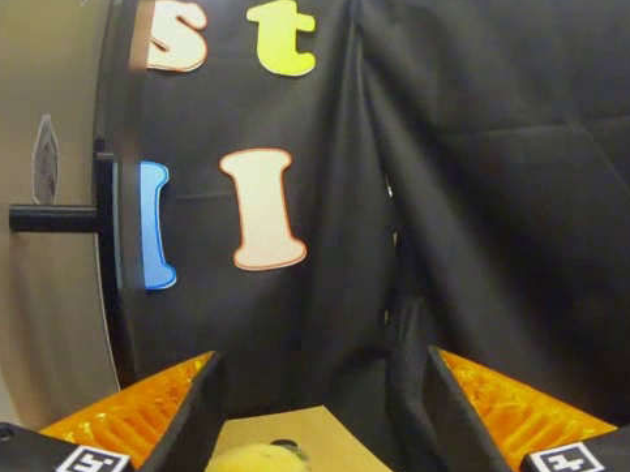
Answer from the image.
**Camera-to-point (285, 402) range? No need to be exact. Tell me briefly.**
The distance from the camera to point (285, 402) is 0.98 m.

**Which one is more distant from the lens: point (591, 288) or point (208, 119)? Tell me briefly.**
Ranking point (591, 288) and point (208, 119) by depth, the farther comes out as point (208, 119).

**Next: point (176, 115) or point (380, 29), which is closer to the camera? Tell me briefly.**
Between point (176, 115) and point (380, 29), the lens is nearest to point (176, 115).

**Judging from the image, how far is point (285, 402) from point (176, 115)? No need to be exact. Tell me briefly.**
The distance separating point (285, 402) and point (176, 115) is roughly 0.82 m.

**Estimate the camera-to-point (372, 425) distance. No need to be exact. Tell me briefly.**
From the lens, point (372, 425) is about 1.02 m away.

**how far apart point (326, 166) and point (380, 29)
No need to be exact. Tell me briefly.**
A string stretched from point (326, 166) to point (380, 29) would measure 0.47 m.

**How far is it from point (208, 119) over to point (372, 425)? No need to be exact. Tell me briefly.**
The distance separating point (208, 119) and point (372, 425) is roughly 0.98 m.

